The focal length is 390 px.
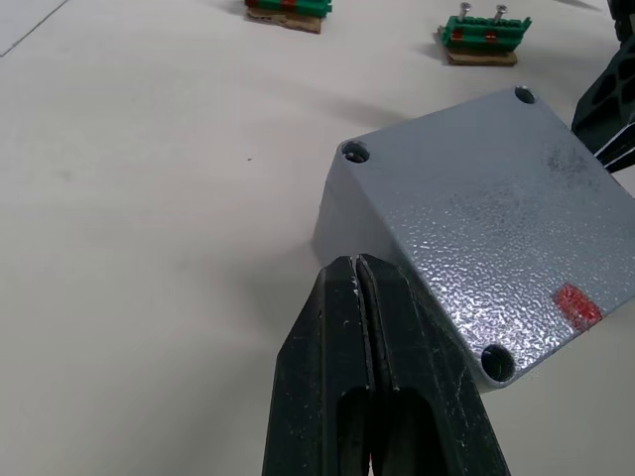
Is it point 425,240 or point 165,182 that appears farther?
point 165,182

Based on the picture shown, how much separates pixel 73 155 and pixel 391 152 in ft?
0.42

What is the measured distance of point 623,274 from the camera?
99 mm

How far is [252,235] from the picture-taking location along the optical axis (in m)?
0.15

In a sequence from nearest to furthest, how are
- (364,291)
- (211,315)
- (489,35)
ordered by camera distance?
(364,291) → (211,315) → (489,35)

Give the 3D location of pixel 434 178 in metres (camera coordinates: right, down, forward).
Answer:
(0.031, -0.016, 0.104)

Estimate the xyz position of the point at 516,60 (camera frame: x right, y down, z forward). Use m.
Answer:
(0.116, -0.103, 0.226)

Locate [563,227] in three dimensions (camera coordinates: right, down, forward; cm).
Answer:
(6.6, -0.2, 10.4)

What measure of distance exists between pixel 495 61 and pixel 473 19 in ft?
0.09

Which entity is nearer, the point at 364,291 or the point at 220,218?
the point at 364,291

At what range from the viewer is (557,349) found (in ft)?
0.28

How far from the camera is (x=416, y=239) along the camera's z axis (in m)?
0.09

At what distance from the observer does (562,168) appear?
0.11 metres

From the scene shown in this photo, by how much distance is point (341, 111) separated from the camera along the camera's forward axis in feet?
0.62

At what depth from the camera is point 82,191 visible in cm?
14.7

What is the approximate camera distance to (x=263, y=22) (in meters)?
0.22

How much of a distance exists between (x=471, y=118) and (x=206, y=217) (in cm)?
9.8

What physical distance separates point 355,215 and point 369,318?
0.121 feet

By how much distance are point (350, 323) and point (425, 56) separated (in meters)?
0.21

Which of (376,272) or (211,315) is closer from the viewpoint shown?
(376,272)

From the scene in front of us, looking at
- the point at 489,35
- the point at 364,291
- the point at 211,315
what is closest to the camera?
the point at 364,291

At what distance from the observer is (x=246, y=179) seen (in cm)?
16.0

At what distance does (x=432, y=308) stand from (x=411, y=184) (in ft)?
0.10
